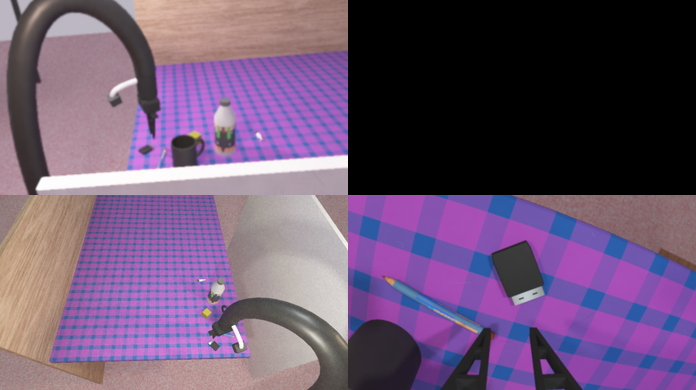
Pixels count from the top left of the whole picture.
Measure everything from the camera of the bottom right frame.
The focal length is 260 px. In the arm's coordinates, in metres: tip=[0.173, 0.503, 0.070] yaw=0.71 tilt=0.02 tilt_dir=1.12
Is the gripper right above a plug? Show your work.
Plug: pixel (518, 272)
Going straight down, the gripper lands at: (508, 298)
Offset right in the picture ~ 0.008 m
Offset up in the picture ~ 0.025 m
Picture right, in the arm's axes = (cos(yaw), sin(yaw)) = (cos(0.71), sin(0.71)) = (0.758, 0.652)
Picture up, in the arm's axes = (-sin(yaw), cos(yaw)) = (-0.652, 0.758)
Move = offset right * picture right + offset up * picture up = 0.008 * (0.758, 0.652) + 0.025 * (-0.652, 0.758) = (-0.010, 0.024) m
Target = tip + move = (0.173, 0.503) + (-0.010, 0.024) = (0.163, 0.527) m
Length of the move = sqrt((-0.010)**2 + 0.024**2) = 0.026 m
Lined up (within 0.02 m)? 0.026 >= 0.02, so no
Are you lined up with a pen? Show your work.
Pen: pixel (436, 306)
Going straight down, the gripper lands at: (508, 298)
Offset right in the picture ~ -0.058 m
Offset up in the picture ~ -0.003 m
Picture right, in the arm's axes = (cos(yaw), sin(yaw)) = (cos(0.71), sin(0.71)) = (0.758, 0.652)
Picture up, in the arm's axes = (-sin(yaw), cos(yaw)) = (-0.652, 0.758)
Move = offset right * picture right + offset up * picture up = -0.058 * (0.758, 0.652) + (-0.003) * (-0.652, 0.758) = (-0.042, -0.040) m
Target = tip + move = (0.173, 0.503) + (-0.042, -0.040) = (0.131, 0.463) m
Length of the move = sqrt((-0.042)**2 + (-0.040)**2) = 0.058 m
Lined up (within 0.02 m)? 0.058 >= 0.02, so no
